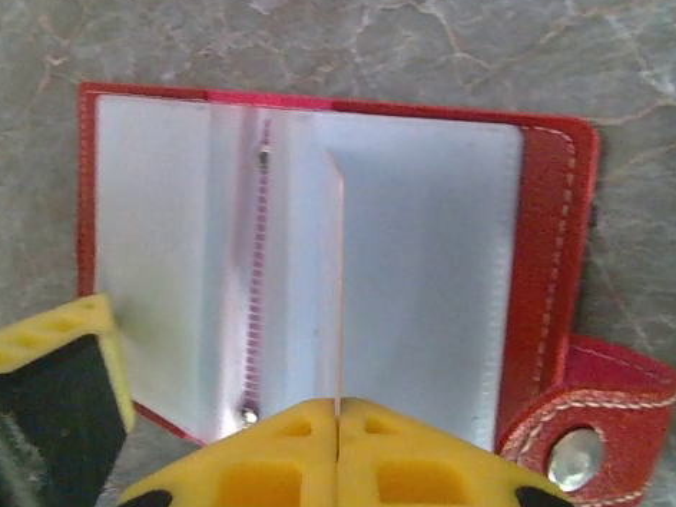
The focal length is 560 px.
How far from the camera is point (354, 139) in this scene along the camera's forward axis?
0.413ft

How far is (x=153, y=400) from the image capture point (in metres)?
0.18

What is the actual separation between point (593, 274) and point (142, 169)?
12.8 cm

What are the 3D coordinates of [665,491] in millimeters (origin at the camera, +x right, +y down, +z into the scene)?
(61, 44, 106)

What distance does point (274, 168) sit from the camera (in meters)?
0.14

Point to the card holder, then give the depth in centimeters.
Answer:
(420, 264), 12.1 centimeters

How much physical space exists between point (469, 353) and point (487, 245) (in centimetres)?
2.3

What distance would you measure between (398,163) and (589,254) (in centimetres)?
4.2

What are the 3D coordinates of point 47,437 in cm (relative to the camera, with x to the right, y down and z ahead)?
(-6.6, 4.2, 13.0)

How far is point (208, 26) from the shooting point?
0.15 metres

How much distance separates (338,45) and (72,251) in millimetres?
135

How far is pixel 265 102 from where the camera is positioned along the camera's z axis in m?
0.14

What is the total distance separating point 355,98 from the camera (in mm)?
130

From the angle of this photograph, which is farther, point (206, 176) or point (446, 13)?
point (206, 176)

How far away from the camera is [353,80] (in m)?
0.13

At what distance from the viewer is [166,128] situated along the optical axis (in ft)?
0.52

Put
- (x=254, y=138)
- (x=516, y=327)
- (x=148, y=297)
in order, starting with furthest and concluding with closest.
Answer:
1. (x=148, y=297)
2. (x=254, y=138)
3. (x=516, y=327)

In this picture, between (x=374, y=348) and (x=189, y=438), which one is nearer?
(x=374, y=348)
